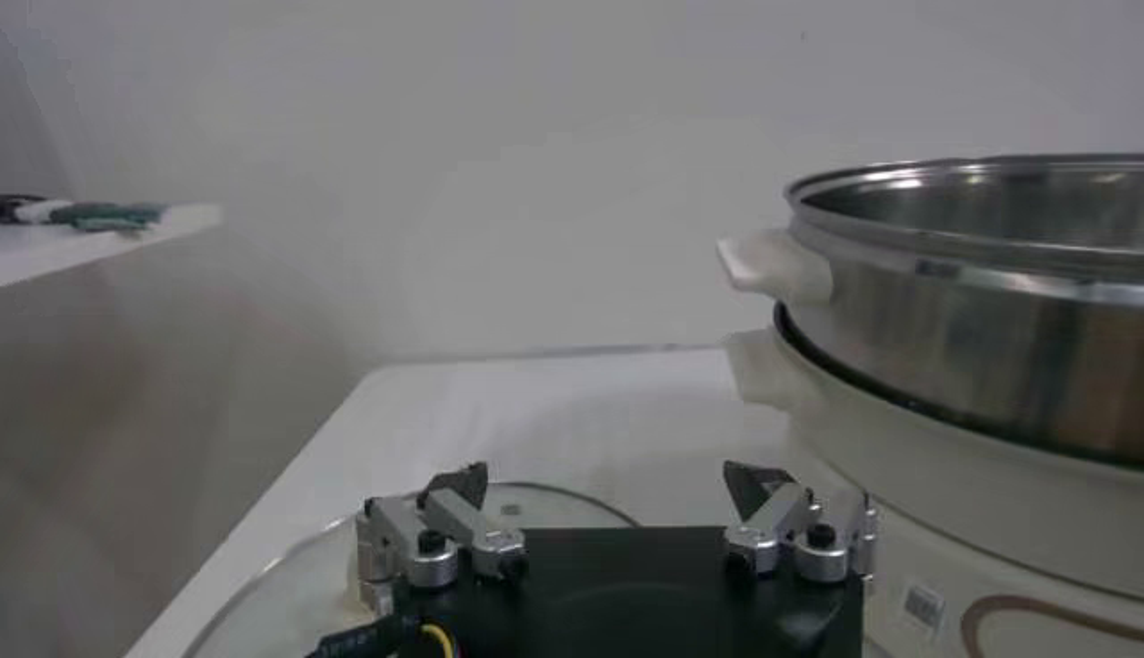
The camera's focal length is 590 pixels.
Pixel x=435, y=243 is 14.0 cm above the tabletop.
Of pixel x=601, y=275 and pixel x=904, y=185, pixel x=601, y=275 is lower.
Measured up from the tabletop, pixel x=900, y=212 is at 19.3 cm.
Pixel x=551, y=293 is 7.5 cm above the tabletop.
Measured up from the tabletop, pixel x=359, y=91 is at 30.2 cm.
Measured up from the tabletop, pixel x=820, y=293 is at 18.9 cm.
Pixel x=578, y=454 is 0.0 cm above the tabletop.
